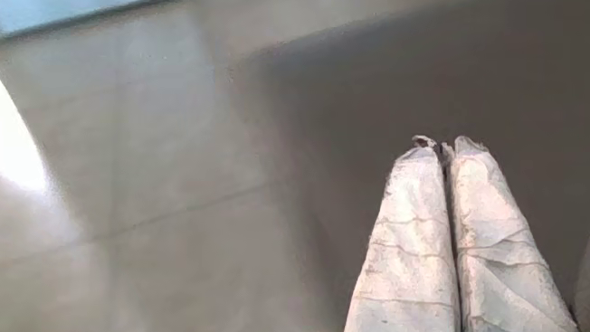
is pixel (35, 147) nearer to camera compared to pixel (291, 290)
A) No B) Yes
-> A) No
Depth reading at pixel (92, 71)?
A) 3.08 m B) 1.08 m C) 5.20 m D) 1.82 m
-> D) 1.82 m
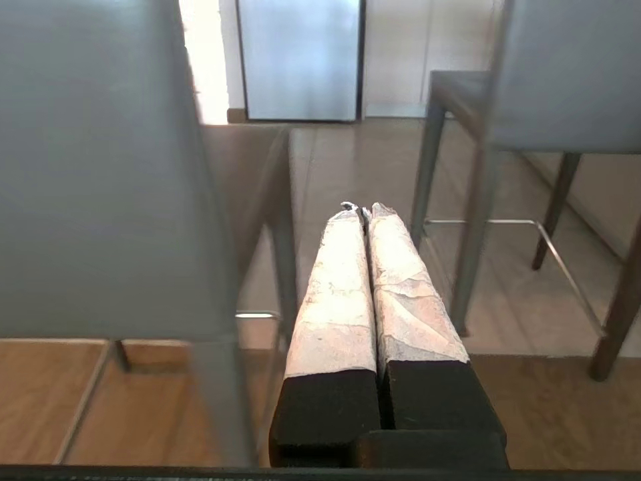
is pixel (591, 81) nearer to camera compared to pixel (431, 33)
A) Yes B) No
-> A) Yes
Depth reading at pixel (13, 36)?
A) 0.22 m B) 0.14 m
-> A) 0.22 m
